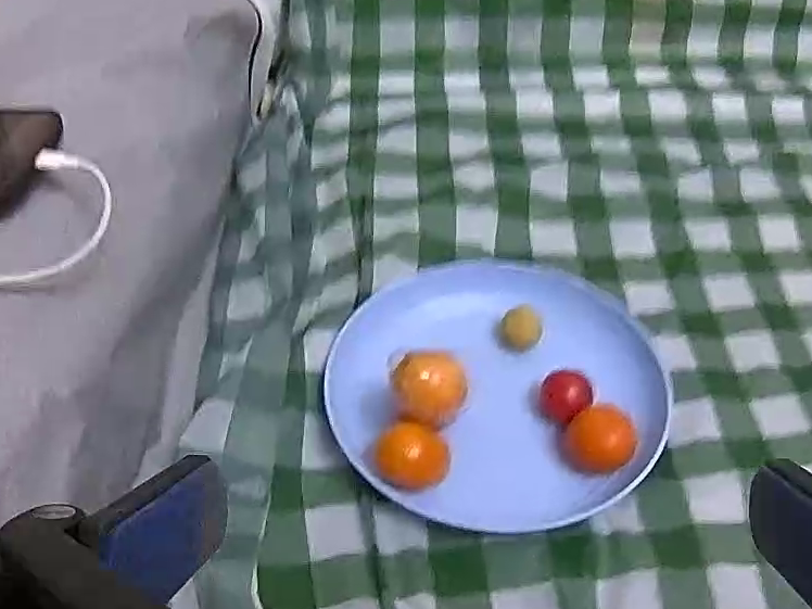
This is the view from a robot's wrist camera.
Question: If you extend the line from the red tomato at (566,393) through the large orange at (427,384) beyond the large orange at (427,384), does it keep heading right or left horizontally?
Answer: Left.

Question: If you flipped this picture across its vertical axis, on which side of the red tomato at (566,393) would the large orange at (427,384) be: left or right?
Answer: Right.

